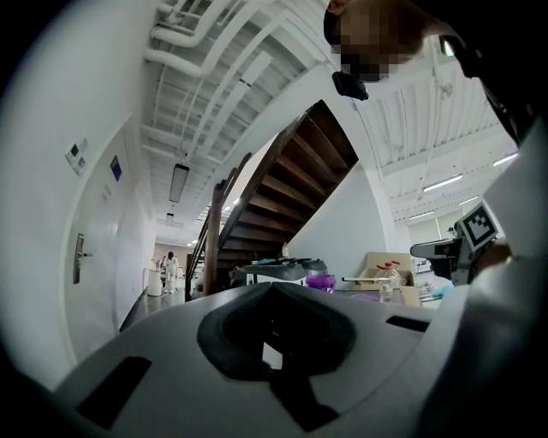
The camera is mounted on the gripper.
Report the depth value at the spot at (349, 149). Answer in m. Just the number. -> 1.54
Next: the spot at (338, 270) or the spot at (310, 201), which is closer to the camera? -> spot at (338, 270)
Depth of the spot at (334, 160) from the viewer? Answer in m. Just the number. -> 1.59
Say which is nearer to the lens: the spot at (319, 167) or the spot at (290, 140). -> spot at (290, 140)
